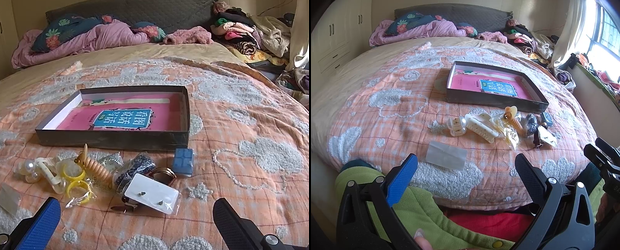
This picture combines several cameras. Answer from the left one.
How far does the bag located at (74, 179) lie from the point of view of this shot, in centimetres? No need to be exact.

24 cm

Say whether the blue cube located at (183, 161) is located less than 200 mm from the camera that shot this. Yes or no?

no

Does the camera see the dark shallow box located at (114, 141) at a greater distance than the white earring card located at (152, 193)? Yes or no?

yes

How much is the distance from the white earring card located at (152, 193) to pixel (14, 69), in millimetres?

1918 mm

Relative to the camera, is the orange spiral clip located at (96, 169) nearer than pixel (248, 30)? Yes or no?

yes

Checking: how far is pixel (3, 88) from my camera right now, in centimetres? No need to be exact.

92 cm

